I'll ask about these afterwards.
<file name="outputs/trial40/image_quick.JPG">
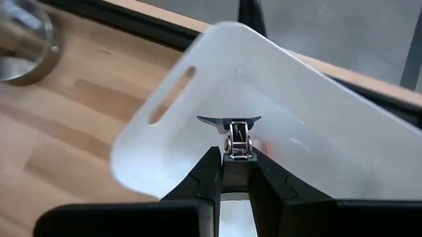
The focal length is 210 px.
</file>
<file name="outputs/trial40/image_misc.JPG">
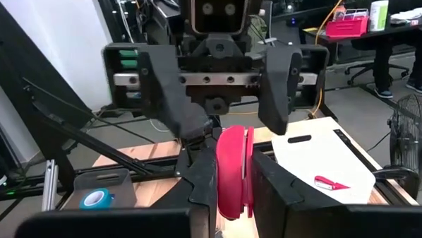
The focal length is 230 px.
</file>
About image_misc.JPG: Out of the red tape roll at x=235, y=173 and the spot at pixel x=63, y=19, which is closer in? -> From the camera's viewpoint, the closer of the red tape roll at x=235, y=173 and the spot at pixel x=63, y=19 is the red tape roll at x=235, y=173.
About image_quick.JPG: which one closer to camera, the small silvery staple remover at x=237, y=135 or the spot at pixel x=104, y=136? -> Of the small silvery staple remover at x=237, y=135 and the spot at pixel x=104, y=136, the shallower in depth is the small silvery staple remover at x=237, y=135.
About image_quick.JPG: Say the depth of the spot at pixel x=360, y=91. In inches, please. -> The spot at pixel x=360, y=91 lies at roughly 8.3 in from the camera.
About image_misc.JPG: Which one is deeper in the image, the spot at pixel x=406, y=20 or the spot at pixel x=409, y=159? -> Comparing how far the spot at pixel x=409, y=159 and the spot at pixel x=406, y=20 are from the camera, the farther is the spot at pixel x=406, y=20.
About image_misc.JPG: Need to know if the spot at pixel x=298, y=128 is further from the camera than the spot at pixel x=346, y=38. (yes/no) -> no
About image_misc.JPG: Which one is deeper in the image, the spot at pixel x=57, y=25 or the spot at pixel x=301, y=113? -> In terms of distance to the camera, between the spot at pixel x=301, y=113 and the spot at pixel x=57, y=25 the larger belongs to the spot at pixel x=57, y=25.
